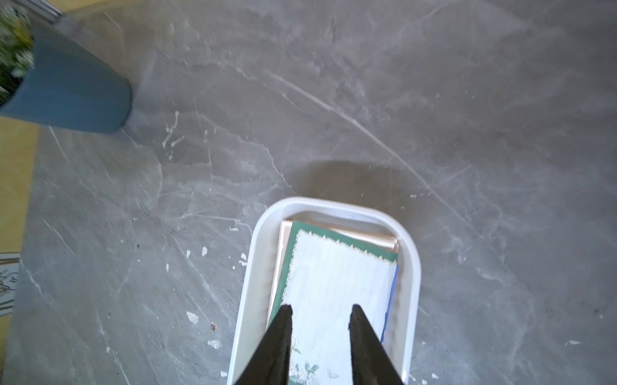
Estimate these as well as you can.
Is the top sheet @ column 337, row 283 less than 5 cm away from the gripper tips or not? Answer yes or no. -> No.
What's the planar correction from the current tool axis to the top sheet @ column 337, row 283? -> 2.1 cm to the right, 7.9 cm down.
